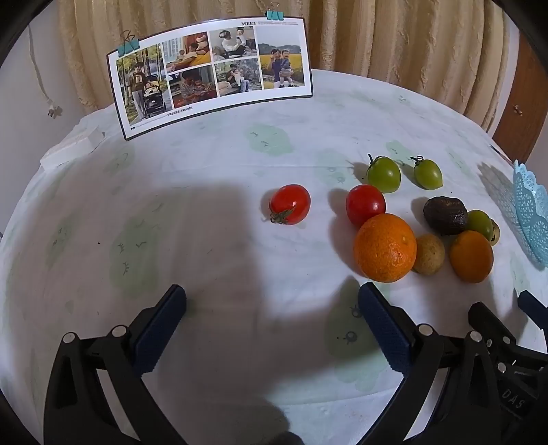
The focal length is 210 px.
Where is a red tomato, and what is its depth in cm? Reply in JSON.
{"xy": [290, 204], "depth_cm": 12.3}
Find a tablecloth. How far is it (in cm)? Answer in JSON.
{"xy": [205, 212], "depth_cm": 14.5}
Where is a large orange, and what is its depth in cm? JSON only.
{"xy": [385, 246], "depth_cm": 9.6}
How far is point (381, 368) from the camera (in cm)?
8.2
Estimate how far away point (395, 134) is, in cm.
22.2
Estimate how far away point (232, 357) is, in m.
0.090
